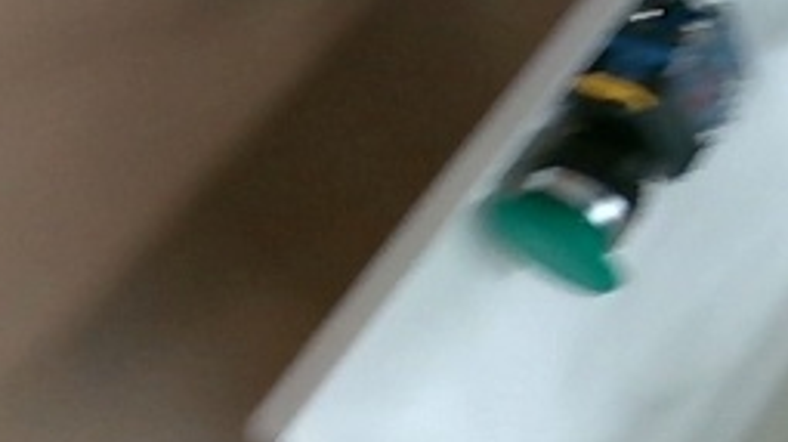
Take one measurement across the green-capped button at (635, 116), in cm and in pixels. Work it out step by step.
True size ~ 9.8 cm
Edges: (534, 268), (712, 4)
Size in the image = sqrt((712 - 534)**2 + (268 - 4)**2) = 318 px
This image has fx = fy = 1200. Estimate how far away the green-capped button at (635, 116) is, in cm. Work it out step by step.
Distance = focal length * true size / size in the image = 1200 * 9.8 / 318 = 37.0 cm
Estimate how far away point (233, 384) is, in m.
0.390
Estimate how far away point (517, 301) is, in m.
0.387
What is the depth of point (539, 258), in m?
0.357
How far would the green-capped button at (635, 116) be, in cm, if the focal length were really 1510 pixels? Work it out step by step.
Distance = focal length * true size / size in the image = 1510 * 9.8 / 318 = 46.5 cm
